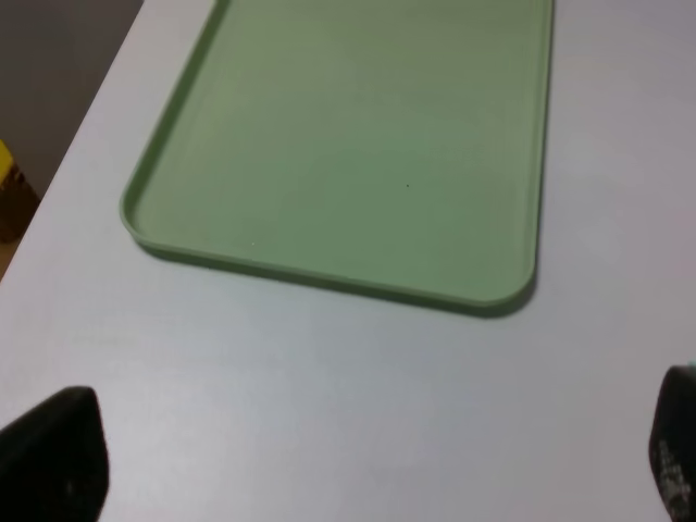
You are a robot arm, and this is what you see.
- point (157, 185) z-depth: 17 in
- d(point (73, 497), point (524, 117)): 17 in
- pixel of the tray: (359, 151)
